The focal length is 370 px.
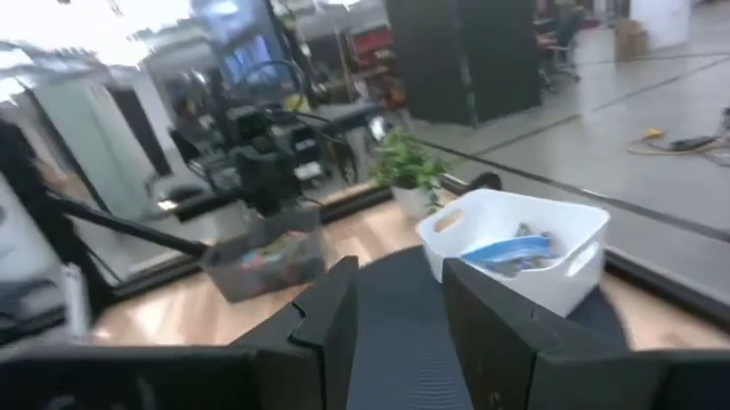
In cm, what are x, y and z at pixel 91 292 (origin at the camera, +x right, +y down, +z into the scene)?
(-52.7, 16.3, 70.4)

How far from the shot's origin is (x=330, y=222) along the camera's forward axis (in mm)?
809

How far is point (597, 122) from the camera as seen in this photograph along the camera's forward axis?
11.476 feet

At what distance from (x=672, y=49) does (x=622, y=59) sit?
475 mm

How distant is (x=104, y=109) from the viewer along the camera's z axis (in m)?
3.686

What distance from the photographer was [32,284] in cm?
68.7

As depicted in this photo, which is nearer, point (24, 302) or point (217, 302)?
point (217, 302)

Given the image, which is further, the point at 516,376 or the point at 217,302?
the point at 217,302

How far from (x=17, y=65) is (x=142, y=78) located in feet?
3.207

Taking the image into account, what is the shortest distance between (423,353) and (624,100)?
14.724 feet

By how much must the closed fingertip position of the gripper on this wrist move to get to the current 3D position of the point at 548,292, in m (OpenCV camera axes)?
(0.168, 0.065, 0.255)

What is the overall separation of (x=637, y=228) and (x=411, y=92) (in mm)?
3140

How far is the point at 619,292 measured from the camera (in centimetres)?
41.0

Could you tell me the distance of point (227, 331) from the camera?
0.543 metres

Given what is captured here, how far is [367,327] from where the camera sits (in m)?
0.468

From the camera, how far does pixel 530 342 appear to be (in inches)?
2.38

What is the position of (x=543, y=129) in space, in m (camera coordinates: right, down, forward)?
(1.807, -0.800, 3.776)

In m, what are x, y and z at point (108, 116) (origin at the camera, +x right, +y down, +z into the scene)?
(-2.608, -0.918, 3.715)

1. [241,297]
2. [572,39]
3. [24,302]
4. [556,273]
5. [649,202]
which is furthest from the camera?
[572,39]

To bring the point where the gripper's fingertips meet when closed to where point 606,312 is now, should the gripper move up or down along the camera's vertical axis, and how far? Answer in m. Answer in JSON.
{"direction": "down", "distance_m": 0.093}

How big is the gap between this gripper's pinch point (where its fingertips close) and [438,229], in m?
0.479

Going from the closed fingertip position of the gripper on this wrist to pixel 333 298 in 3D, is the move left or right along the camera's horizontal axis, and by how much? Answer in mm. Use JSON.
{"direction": "left", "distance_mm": 17}

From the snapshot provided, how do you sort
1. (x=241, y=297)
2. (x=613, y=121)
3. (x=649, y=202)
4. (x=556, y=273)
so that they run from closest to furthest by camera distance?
1. (x=556, y=273)
2. (x=241, y=297)
3. (x=649, y=202)
4. (x=613, y=121)

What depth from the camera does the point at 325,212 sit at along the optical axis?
2.717 ft

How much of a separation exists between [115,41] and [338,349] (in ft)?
14.826

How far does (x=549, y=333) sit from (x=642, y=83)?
5043 millimetres
